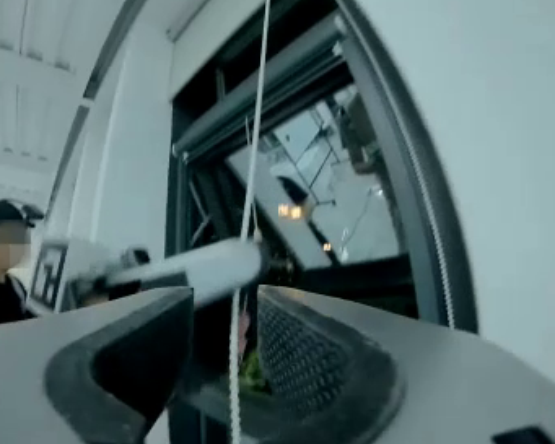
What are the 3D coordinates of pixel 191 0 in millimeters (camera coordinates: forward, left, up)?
(827, 371, 1048)

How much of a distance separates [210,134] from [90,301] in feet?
2.454

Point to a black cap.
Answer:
[0,213]

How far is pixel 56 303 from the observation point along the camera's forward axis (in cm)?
13.4

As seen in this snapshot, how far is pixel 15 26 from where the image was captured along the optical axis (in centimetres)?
70.5

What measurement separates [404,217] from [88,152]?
5.989 feet

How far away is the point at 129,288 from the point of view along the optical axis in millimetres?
150

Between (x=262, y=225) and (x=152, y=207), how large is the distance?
53.3 cm

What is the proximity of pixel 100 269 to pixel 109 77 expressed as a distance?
1704 millimetres

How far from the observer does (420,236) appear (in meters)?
0.387

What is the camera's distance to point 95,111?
140.3cm

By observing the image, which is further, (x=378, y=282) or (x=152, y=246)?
(x=378, y=282)

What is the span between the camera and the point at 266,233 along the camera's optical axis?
1.177m

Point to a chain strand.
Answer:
(261, 78)

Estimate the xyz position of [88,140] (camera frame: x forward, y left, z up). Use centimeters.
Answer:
(134.9, 132.4, 53.5)

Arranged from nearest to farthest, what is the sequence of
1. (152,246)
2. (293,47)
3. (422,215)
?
(422,215) → (293,47) → (152,246)

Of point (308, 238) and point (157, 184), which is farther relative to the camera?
point (308, 238)

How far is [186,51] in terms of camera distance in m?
0.881

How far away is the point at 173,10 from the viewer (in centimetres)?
85.6
